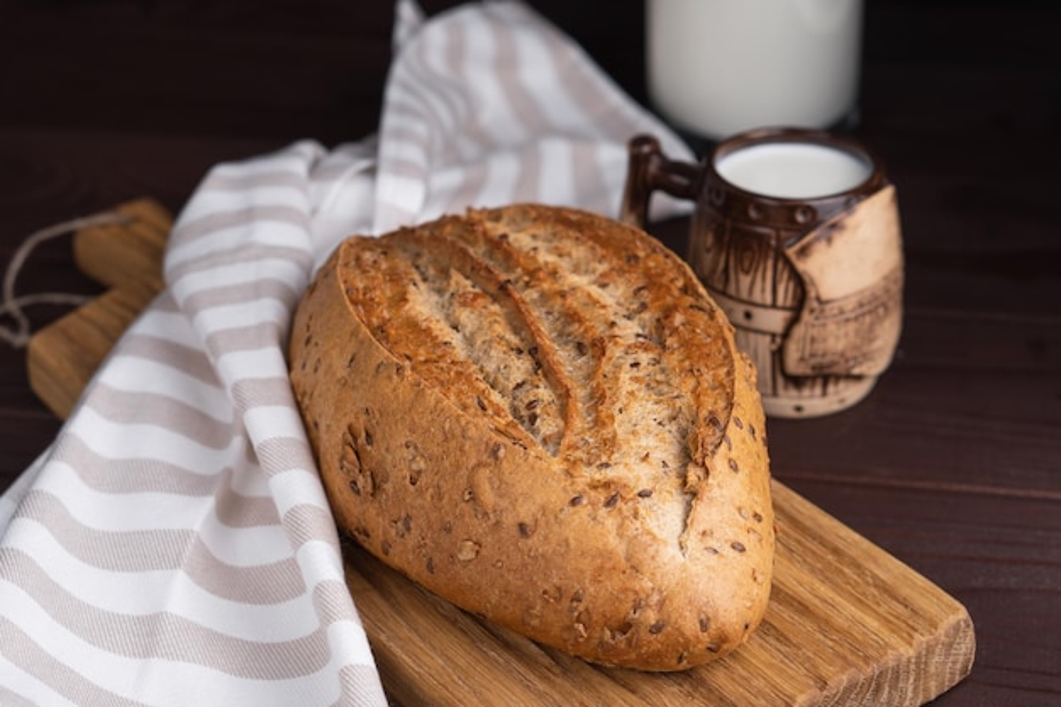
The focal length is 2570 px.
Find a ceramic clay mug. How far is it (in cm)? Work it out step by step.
Pixel: (792, 255)
Edge pixels: (721, 143), (873, 384)
Size in pixels = sqrt((873 - 721)^2 + (384 - 143)^2) = 285 px
True size: about 11.4 cm
Distance = focal length * true size / size in pixels = 2570 * 11.4 / 285 = 102.8 cm
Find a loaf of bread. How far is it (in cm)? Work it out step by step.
Pixel: (544, 429)
Edge pixels: (331, 256), (765, 609)
Size in pixels = sqrt((765 - 331)^2 + (609 - 256)^2) = 559 px
True size: about 20.0 cm
Distance = focal length * true size / size in pixels = 2570 * 20.0 / 559 = 91.9 cm
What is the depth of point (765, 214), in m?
1.008
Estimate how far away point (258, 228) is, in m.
1.085
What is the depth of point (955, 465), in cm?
103.5
